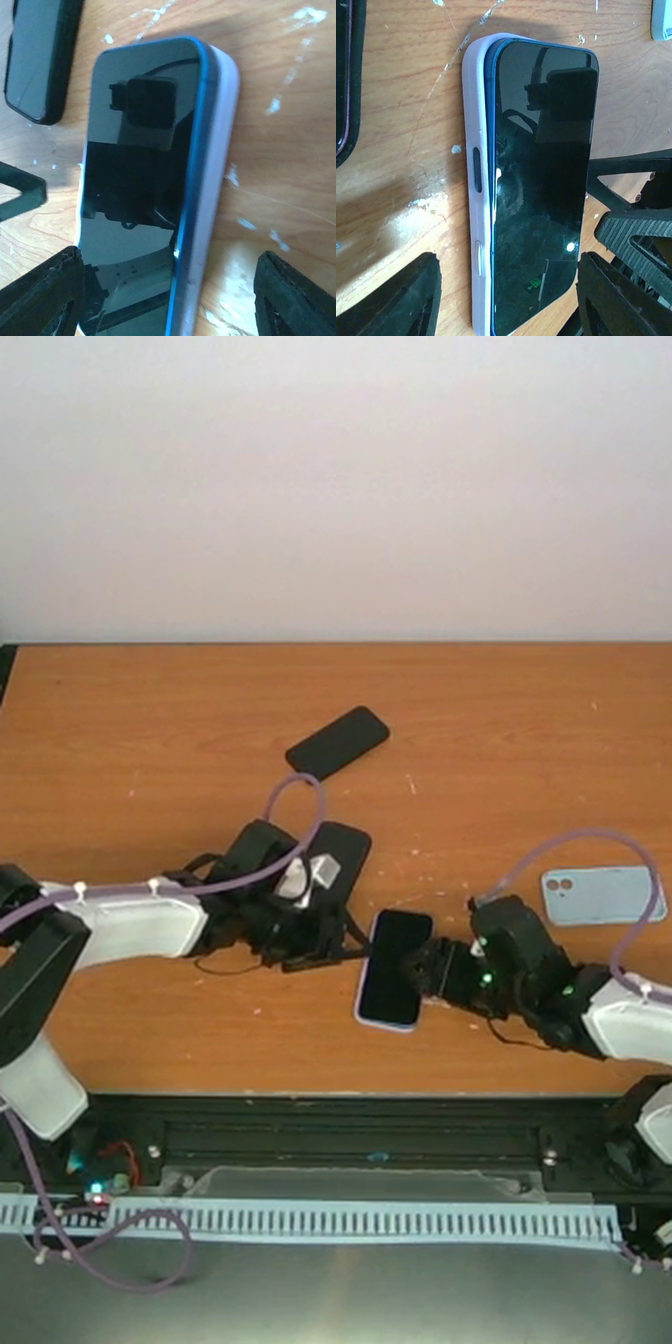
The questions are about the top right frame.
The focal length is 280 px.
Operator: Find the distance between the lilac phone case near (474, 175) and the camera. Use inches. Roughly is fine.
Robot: 4 inches.
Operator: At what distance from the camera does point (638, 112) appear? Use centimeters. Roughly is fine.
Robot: 26 centimeters.
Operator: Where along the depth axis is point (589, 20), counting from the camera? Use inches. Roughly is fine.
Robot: 7 inches.
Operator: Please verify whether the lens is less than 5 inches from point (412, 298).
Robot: Yep.
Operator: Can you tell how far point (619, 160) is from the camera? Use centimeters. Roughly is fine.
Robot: 18 centimeters.
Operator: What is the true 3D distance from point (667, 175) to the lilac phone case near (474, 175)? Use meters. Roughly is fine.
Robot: 0.14 meters.
